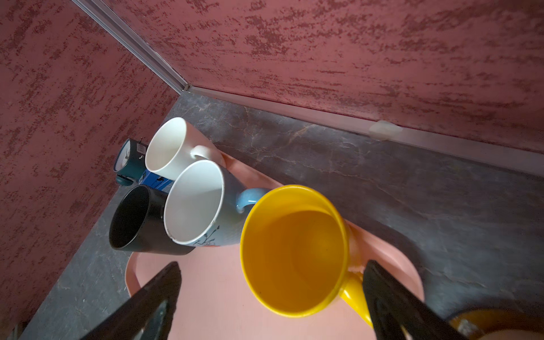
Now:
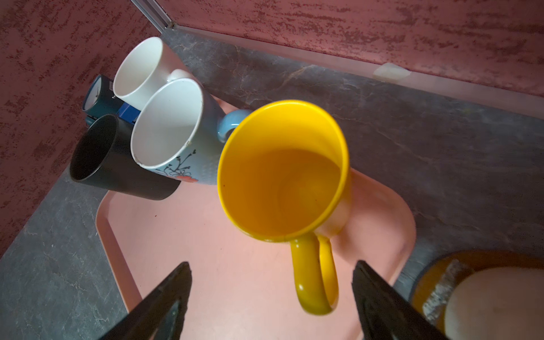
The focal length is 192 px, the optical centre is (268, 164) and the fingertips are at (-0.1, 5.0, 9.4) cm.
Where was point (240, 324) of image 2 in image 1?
out of view
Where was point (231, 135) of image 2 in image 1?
[249, 215]
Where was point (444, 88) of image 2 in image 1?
[434, 144]
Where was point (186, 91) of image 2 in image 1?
[207, 169]
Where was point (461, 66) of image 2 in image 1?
[446, 125]
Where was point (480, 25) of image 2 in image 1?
[453, 100]
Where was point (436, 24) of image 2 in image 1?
[416, 97]
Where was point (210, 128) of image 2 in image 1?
[230, 203]
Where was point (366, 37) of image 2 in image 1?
[358, 102]
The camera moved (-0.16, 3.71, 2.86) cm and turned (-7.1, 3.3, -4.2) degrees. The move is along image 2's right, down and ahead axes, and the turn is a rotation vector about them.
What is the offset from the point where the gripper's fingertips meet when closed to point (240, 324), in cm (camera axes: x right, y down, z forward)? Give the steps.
Same point in image 1: out of view, so can't triangulate
Estimated depth ~ 18.5 cm
Right of the camera ~ -2.7 cm
Down from the camera ~ 14.5 cm
From the fingertips = (right, down, depth) - fingertips = (-2.7, 14.5, 18.5) - (-0.1, 5.0, 9.4) = (-2.6, 9.5, 9.1) cm
Between the fingers? no
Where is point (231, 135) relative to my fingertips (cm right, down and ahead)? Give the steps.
Same point in image 1: (249, 215)
Lens distortion: small, but non-square pixels can throw off triangulation
Estimated depth ~ 13.2 cm
Right of the camera = (x - centre x) * depth / focal length = (231 - 268) * 13.2 / 192 = -2.5 cm
Down from the camera = (y - centre y) * depth / focal length = (135 - 164) * 13.2 / 192 = -2.0 cm
From the fingertips = (right, down, depth) - fingertips = (-2.5, -2.0, 13.2) - (-0.1, 5.0, 9.4) = (-2.4, -7.0, 3.8) cm
Between the fingers? no
